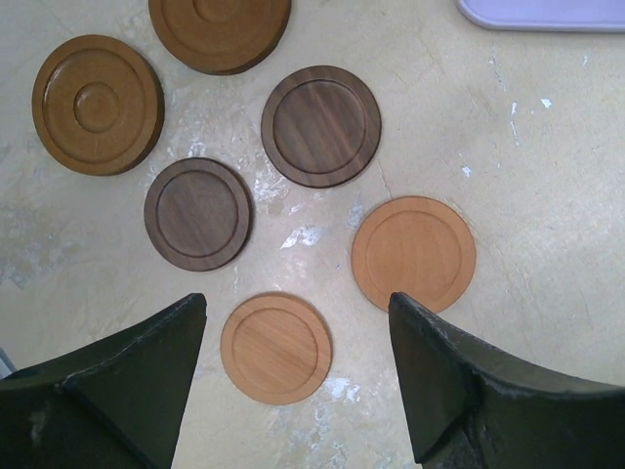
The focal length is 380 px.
distance camera the point at (39, 334)
Tell me briefly.
Maybe 33.3 cm.

What's the range from the camera to the point at (564, 306)? Tell me briefly.
27.5 cm or so.

Report the depth value at the point at (519, 92). Tell me briefly.
Close to 26.8 cm.

What's the distance from my viewpoint to the point at (254, 38)? Tell me briefly.
The camera is 28.1 cm from the point at (254, 38).

Calculate the distance from the point at (39, 334) to the point at (480, 60). Tell me briefly.
Estimated: 42.6 cm.

